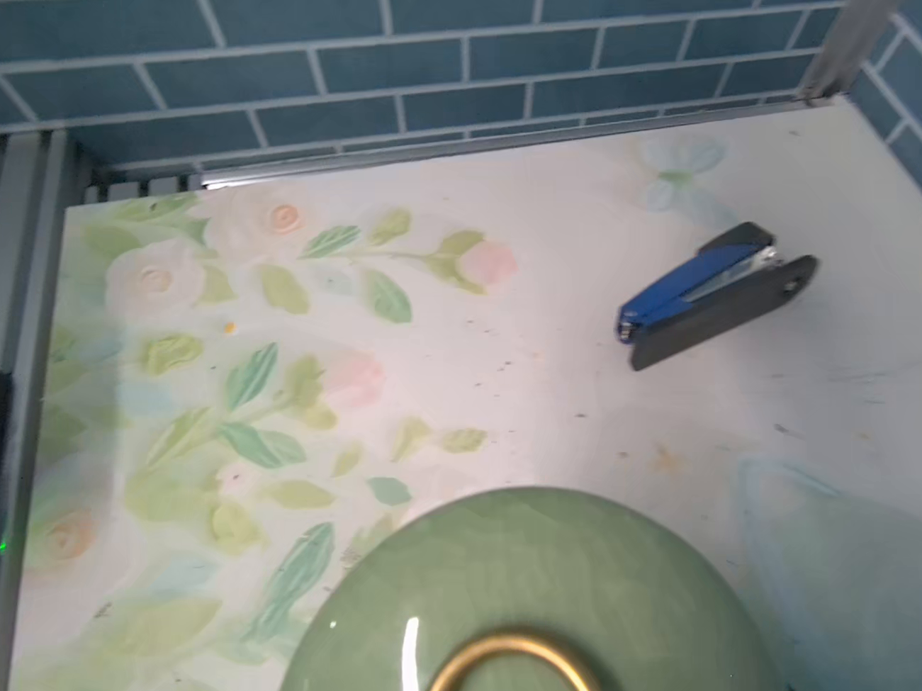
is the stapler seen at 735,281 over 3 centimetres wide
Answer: yes
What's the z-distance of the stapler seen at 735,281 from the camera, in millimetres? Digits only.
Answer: 338
